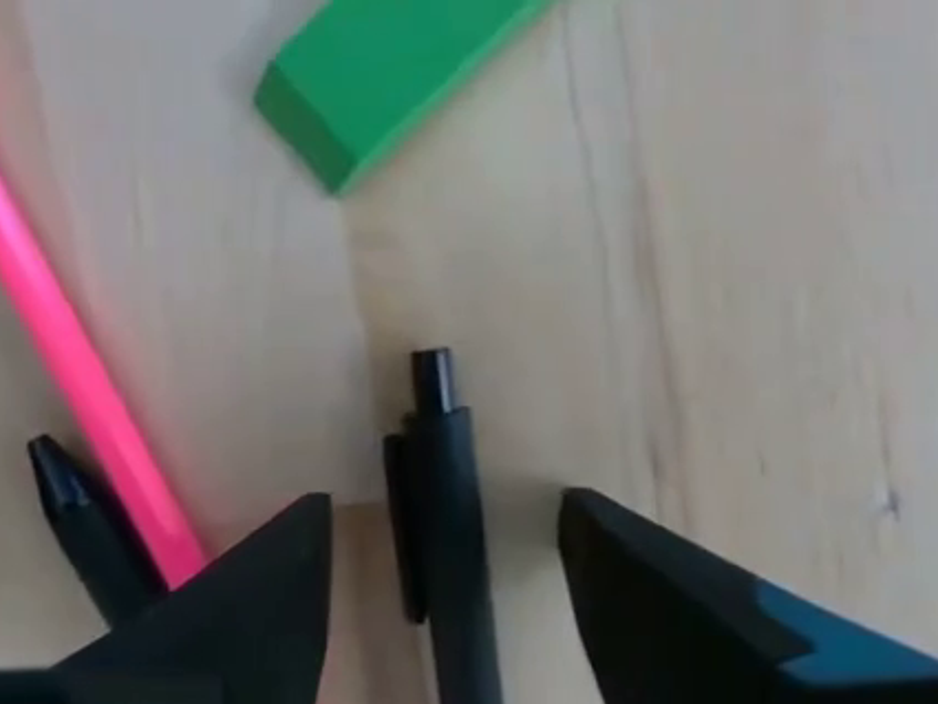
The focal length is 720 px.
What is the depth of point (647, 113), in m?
0.095
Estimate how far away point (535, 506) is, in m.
0.104
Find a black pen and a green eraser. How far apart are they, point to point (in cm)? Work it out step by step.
Black pen: at (449, 579), depth ≈ 10.1 cm
Green eraser: at (389, 65), depth ≈ 9.4 cm
Difference across the image ≈ 7.0 cm
Depth difference = 10.1 − 9.4 = 0.7 cm
Total distance = √(difference across the image² + depth difference²) = √(7.0² + 0.7²) = 7.0 cm
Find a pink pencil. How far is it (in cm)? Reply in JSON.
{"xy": [25, 263], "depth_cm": 10.2}
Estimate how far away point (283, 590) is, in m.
0.075
